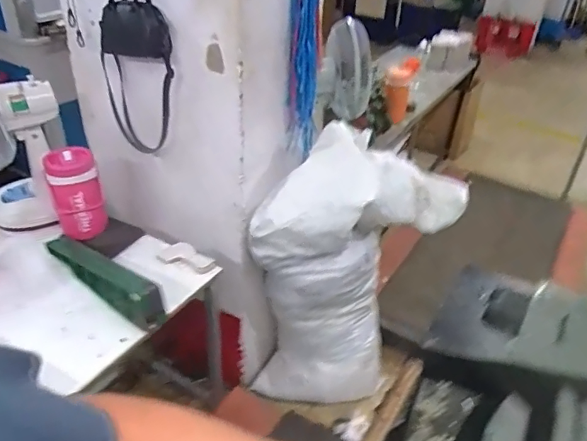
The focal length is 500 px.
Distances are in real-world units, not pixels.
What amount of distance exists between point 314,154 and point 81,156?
2.165ft

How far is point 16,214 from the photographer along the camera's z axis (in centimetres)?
161.2

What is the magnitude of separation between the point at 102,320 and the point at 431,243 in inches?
68.39

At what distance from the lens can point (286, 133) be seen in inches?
62.53

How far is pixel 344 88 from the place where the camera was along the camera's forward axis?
6.639ft

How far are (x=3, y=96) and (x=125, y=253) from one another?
563 millimetres

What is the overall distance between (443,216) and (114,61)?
1.02 m

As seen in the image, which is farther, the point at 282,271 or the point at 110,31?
the point at 282,271

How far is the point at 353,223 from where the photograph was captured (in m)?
1.35

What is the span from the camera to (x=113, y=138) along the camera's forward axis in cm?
172.5

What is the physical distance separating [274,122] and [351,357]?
0.94m

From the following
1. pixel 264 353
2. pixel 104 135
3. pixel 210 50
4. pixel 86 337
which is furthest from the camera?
pixel 264 353

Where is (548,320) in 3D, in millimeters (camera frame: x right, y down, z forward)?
(455, 178, 895)

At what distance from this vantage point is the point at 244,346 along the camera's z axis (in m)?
1.87

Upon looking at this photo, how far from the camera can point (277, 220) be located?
1.38 m

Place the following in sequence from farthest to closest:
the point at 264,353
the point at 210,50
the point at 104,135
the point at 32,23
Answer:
the point at 32,23
the point at 264,353
the point at 104,135
the point at 210,50

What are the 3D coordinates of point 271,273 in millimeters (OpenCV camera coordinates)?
(-68, 164, 1562)

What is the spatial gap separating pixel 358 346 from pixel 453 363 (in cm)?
110.6

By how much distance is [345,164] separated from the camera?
1370 millimetres

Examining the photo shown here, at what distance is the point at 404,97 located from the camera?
234.8 centimetres

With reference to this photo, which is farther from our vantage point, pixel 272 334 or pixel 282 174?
pixel 272 334

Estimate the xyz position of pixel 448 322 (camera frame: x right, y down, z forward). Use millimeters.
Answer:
(290, 191, 940)

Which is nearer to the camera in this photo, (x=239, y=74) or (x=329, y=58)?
(x=239, y=74)
